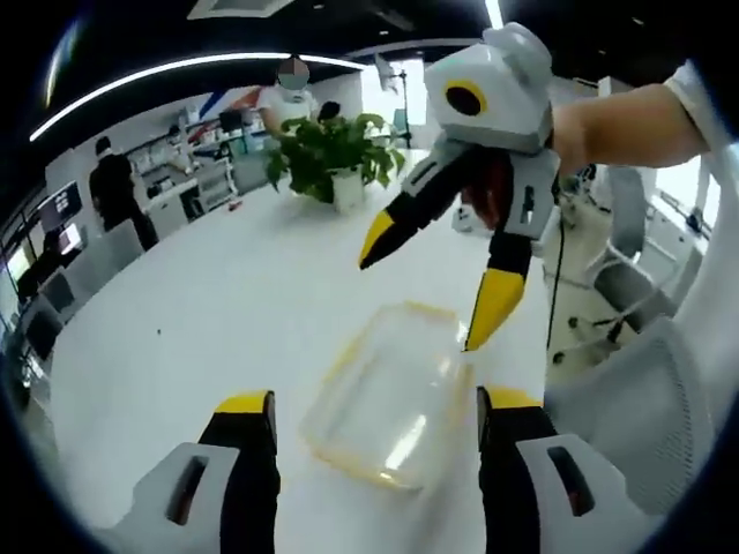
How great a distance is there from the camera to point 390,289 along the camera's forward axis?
394 millimetres

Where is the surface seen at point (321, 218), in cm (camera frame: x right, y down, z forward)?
(-15.0, -16.1, 64.6)

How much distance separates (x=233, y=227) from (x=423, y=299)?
24.86 inches

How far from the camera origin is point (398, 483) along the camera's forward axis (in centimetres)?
16.6

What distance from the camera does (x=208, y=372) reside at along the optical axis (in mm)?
264

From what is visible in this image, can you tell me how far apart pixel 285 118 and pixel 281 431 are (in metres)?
1.575

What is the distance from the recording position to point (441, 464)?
178 mm

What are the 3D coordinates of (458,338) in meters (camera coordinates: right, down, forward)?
(0.108, 0.080, 0.303)

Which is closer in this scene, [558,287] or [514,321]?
[514,321]

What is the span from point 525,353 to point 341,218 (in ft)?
1.743

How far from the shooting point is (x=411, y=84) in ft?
13.966

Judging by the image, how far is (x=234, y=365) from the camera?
0.278 metres

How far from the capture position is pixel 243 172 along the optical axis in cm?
206.5

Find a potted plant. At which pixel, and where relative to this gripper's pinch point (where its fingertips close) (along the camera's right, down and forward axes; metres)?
(333, 162), offset (-0.107, -0.343, 0.443)

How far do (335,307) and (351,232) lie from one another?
24.7 cm

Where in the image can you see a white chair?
(647,404)

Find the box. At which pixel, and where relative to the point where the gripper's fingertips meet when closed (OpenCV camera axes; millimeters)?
(387, 398), offset (14, 81, 120)

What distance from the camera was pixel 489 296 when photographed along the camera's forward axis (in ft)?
0.405

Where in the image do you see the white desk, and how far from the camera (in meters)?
[208, 312], 0.362 meters

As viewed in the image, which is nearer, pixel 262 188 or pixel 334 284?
pixel 334 284

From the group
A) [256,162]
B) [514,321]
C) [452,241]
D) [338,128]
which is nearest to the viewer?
[514,321]
